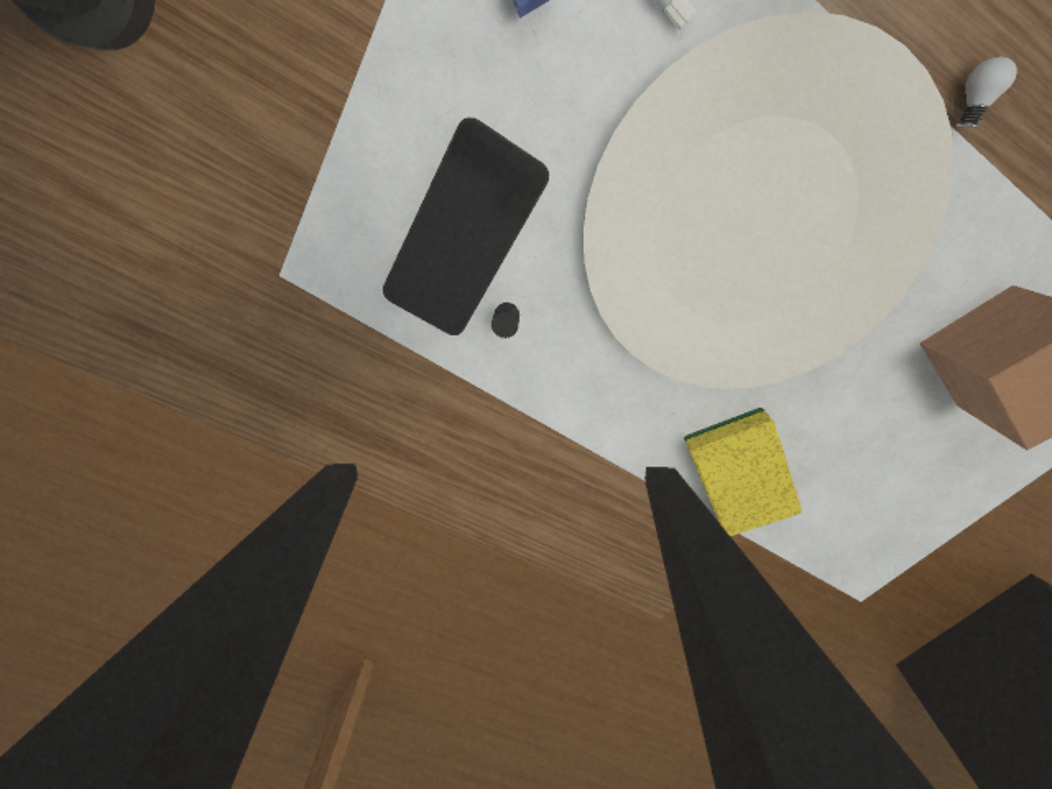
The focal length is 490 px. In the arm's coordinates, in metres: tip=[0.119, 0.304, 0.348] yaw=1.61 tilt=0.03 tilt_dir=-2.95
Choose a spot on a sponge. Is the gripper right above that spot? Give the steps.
Sponge: pixel (745, 472)
Where the gripper would land: (528, 251)
Gap right in the picture ≈ 0.196 m
Gap up in the picture ≈ -0.189 m
Picture right, in the arm's axes = (cos(yaw), sin(yaw)) = (cos(1.61), sin(1.61)) = (-0.039, 0.999)
Picture up, in the arm's axes = (-sin(yaw), cos(yaw)) = (-0.999, -0.039)
Move = gap right × picture right + gap up × picture up = 0.196 × (-0.039, 0.999) + (-0.189) × (-0.999, -0.039) = (0.181, 0.203) m
Target = tip + move = (0.119, 0.304) + (0.181, 0.203) = (0.300, 0.507) m
Length of the move = √(0.181² + 0.203²) = 0.272 m
Lined up (within 0.02 m)? 0.272 ≥ 0.02, so no
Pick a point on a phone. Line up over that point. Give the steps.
Phone: pixel (464, 226)
Where the gripper would land: (528, 251)
Gap right in the picture ≈ -0.047 m
Gap up in the picture ≈ 0.020 m
Picture right, in the arm's axes = (cos(yaw), sin(yaw)) = (cos(1.61), sin(1.61)) = (-0.039, 0.999)
Picture up, in the arm's axes = (-sin(yaw), cos(yaw)) = (-0.999, -0.039)
Move = gap right × picture right + gap up × picture up = -0.047 × (-0.039, 0.999) + 0.020 × (-0.999, -0.039) = (-0.018, -0.048) m
Target = tip + move = (0.119, 0.304) + (-0.018, -0.048) = (0.101, 0.256) m
Length of the move = √((-0.018)² + (-0.048)²) = 0.051 m
Lined up before moving (within 0.02 m)? 0.051 ≥ 0.02, so no
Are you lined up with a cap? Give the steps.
Cap: pixel (505, 319)
Where the gripper would land: (528, 251)
Gap right in the picture ≈ -0.017 m
Gap up in the picture ≈ -0.046 m
Picture right, in the arm's axes = (cos(yaw), sin(yaw)) = (cos(1.61), sin(1.61)) = (-0.039, 0.999)
Picture up, in the arm's axes = (-sin(yaw), cos(yaw)) = (-0.999, -0.039)
Move = gap right × picture right + gap up × picture up = -0.017 × (-0.039, 0.999) + (-0.046) × (-0.999, -0.039) = (0.047, -0.015) m
Target = tip + move = (0.119, 0.304) + (0.047, -0.015) = (0.166, 0.289) m
Length of the move = √(0.047² + (-0.015)²) = 0.049 m
Lined up (within 0.02 m)? 0.049 ≥ 0.02, so no
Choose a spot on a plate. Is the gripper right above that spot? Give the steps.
Plate: pixel (768, 199)
Where the gripper would land: (528, 251)
Gap right in the picture ≈ 0.175 m
Gap up in the picture ≈ 0.038 m
Picture right, in the arm's axes = (cos(yaw), sin(yaw)) = (cos(1.61), sin(1.61)) = (-0.039, 0.999)
Picture up, in the arm's axes = (-sin(yaw), cos(yaw)) = (-0.999, -0.039)
Move = gap right × picture right + gap up × picture up = 0.175 × (-0.039, 0.999) + 0.038 × (-0.999, -0.039) = (-0.045, 0.173) m
Target = tip + move = (0.119, 0.304) + (-0.045, 0.173) = (0.074, 0.477) m
Length of the move = √((-0.045)² + 0.173²) = 0.179 m
Lined up (within 0.02 m)? 0.179 ≥ 0.02, so no
